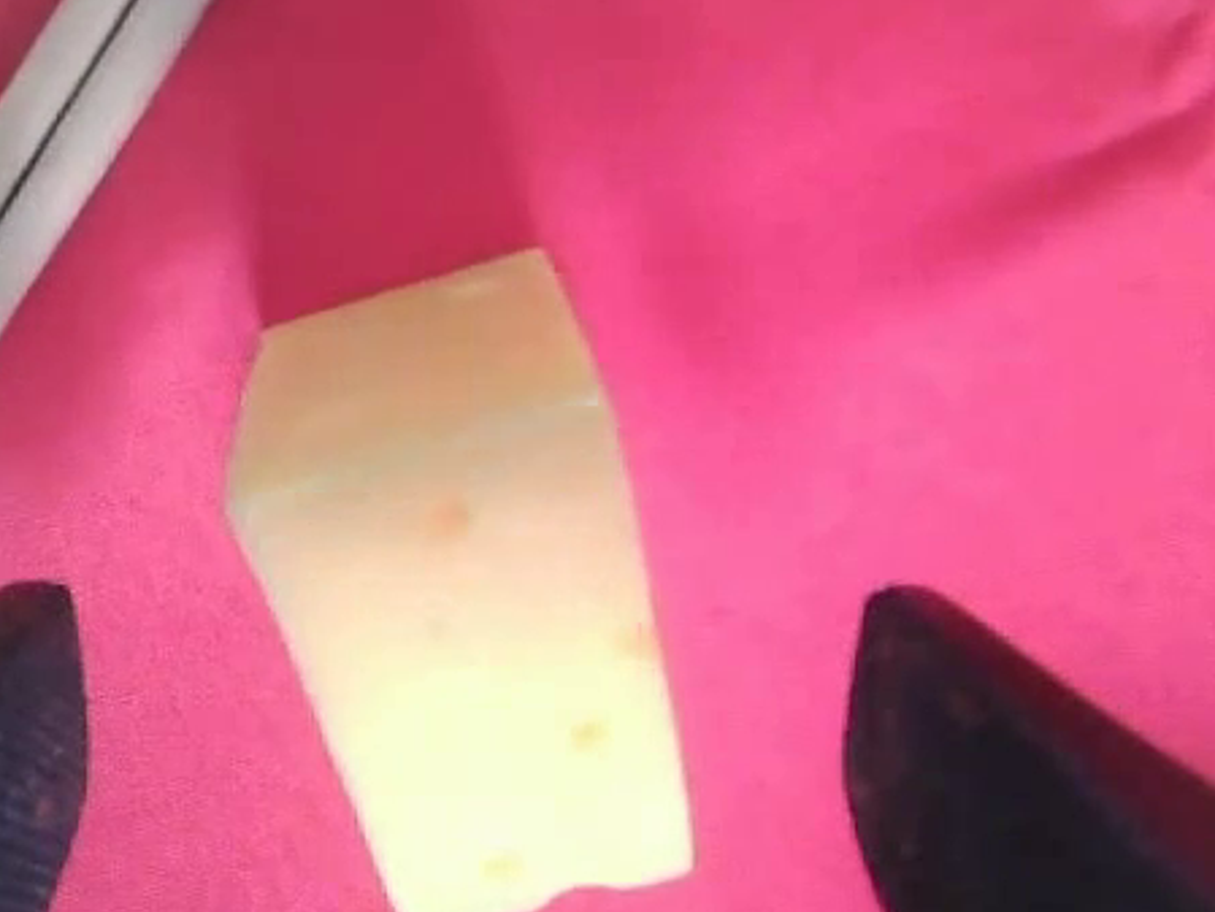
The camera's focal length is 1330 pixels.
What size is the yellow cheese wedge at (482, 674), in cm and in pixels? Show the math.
Real size: about 6.6 cm
Edge pixels: (372, 297), (548, 900)
Size in pixels = sqrt((548 - 372)^2 + (900 - 297)^2) = 628 px
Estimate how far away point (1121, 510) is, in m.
0.148
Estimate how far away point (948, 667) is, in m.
0.100
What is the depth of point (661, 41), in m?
0.152
